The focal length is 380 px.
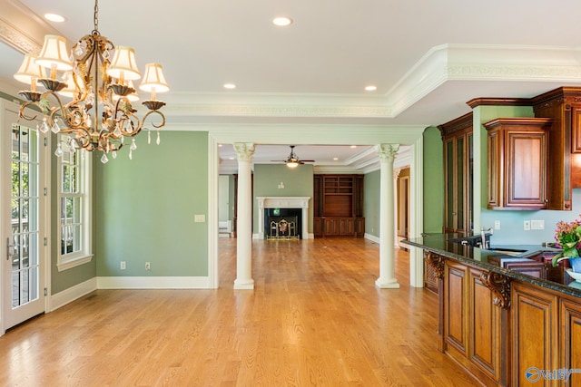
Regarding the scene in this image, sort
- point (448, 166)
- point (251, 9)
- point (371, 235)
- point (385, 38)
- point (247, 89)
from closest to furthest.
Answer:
point (251, 9)
point (385, 38)
point (247, 89)
point (448, 166)
point (371, 235)

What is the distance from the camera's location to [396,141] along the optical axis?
19.8 feet

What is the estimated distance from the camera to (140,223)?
5.92 meters

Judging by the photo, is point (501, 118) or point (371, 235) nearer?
point (501, 118)

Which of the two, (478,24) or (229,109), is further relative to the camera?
(229,109)

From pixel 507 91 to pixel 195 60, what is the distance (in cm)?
326

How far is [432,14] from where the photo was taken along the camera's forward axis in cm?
287

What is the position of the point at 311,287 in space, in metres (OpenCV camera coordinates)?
(0.34, 1.51, 6.06)

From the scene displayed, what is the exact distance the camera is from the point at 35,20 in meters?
2.98

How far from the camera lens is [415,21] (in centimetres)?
299

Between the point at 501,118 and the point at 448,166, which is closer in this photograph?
the point at 501,118

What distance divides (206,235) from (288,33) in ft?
11.9

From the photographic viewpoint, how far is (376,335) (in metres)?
3.93

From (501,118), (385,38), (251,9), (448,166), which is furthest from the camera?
(448,166)

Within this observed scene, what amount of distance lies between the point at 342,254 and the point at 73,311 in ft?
21.1

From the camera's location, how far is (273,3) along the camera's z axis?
2730 millimetres

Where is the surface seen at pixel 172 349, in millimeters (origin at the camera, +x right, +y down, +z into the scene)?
(-1111, 1476, 3576)

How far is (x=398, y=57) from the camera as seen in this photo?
3.76 metres

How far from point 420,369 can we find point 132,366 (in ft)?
7.95

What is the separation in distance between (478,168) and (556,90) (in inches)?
41.6

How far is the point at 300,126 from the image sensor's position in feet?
19.2

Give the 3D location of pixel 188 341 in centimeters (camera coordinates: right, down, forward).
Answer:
(-102, 148, 378)

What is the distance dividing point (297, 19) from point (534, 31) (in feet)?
6.52
